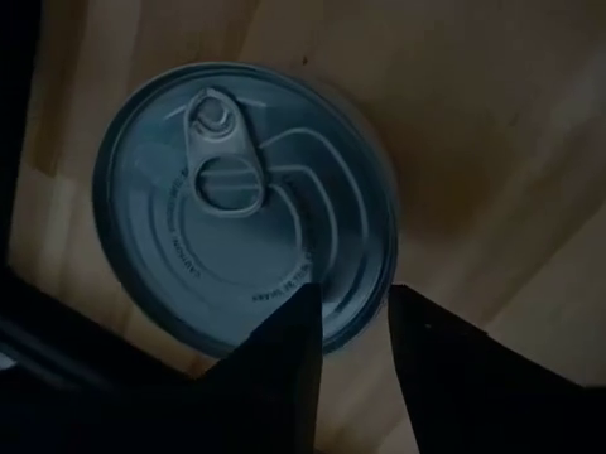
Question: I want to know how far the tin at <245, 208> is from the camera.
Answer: 12.5 centimeters.

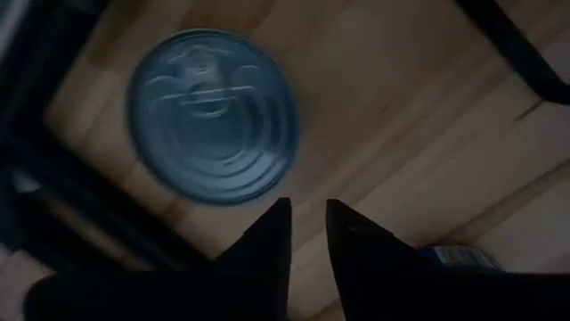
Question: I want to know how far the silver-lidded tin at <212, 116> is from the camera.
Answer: 16.0 centimeters.

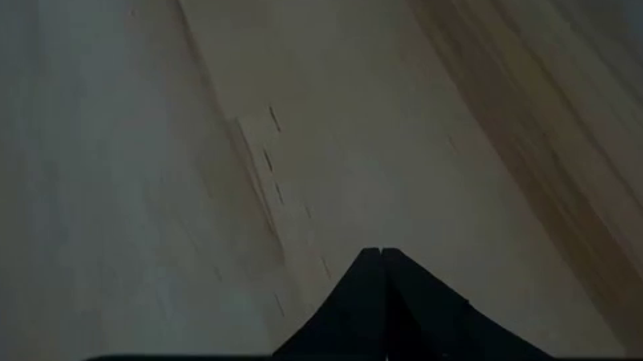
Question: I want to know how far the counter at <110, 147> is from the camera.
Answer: 19.3 centimeters.

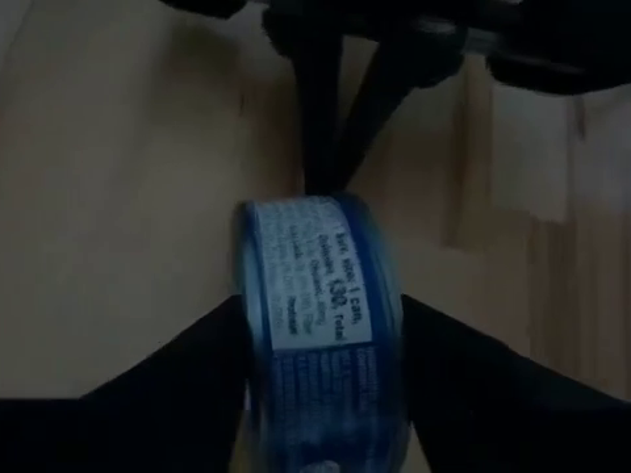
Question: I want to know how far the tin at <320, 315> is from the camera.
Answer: 8.8 centimeters.

